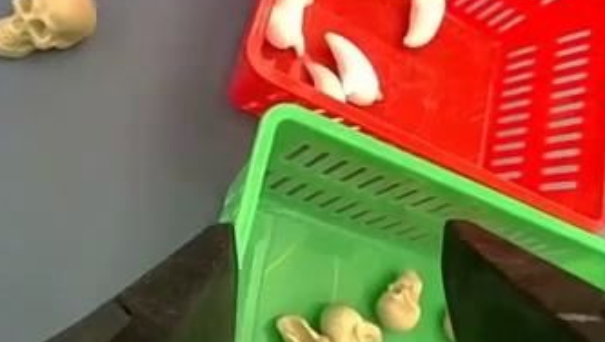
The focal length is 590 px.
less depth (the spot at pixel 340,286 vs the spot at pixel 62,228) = spot at pixel 62,228
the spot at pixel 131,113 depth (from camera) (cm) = 20.0
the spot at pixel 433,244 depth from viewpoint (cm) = 23.1
